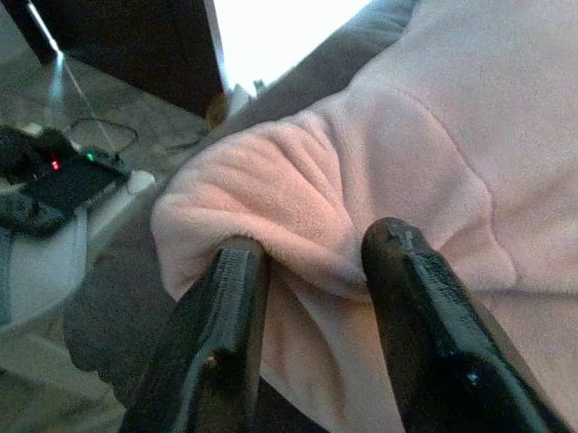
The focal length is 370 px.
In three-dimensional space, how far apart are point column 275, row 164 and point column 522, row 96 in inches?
3.0 inches.

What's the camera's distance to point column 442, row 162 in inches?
4.3 inches.

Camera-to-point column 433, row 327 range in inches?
2.4 inches.

